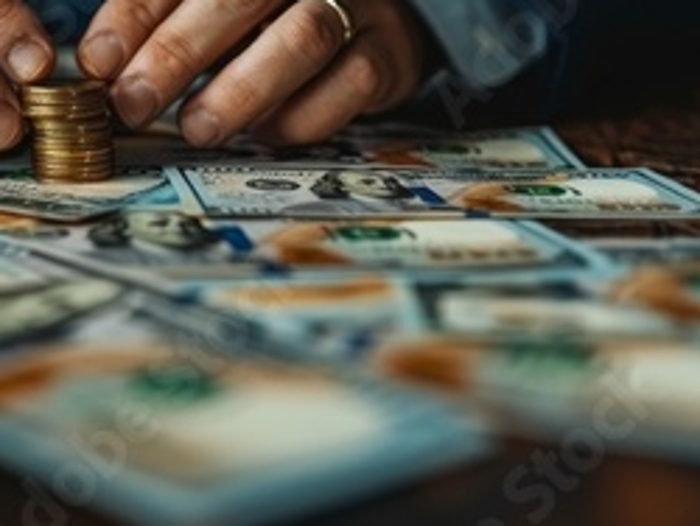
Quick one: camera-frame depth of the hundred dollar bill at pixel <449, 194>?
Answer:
580 millimeters
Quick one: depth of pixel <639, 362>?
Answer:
451 millimeters
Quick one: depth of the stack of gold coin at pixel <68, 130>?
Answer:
598 millimeters
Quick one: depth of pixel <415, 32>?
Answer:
682 millimeters
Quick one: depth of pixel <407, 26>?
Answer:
678 millimeters
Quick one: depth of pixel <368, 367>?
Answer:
447 millimeters
